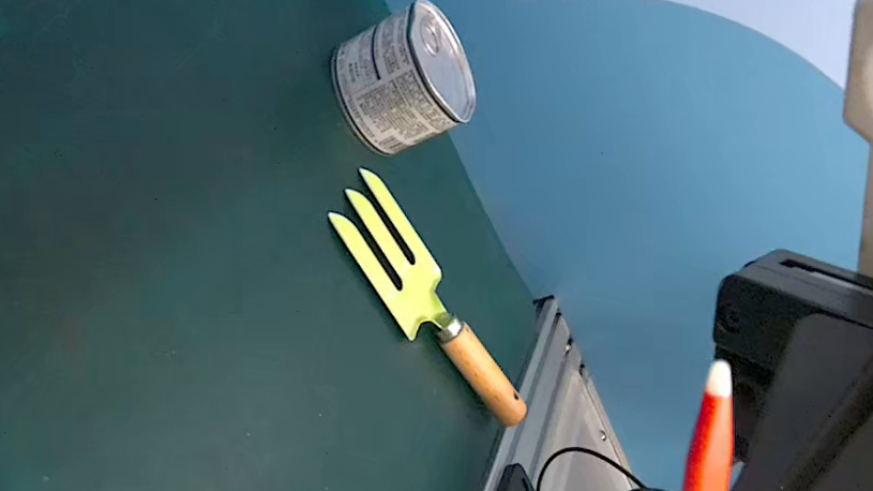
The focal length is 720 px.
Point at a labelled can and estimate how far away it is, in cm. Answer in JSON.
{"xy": [400, 67], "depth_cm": 41.8}
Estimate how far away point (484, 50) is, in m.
0.58
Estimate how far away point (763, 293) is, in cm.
18.2
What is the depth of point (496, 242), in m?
0.60
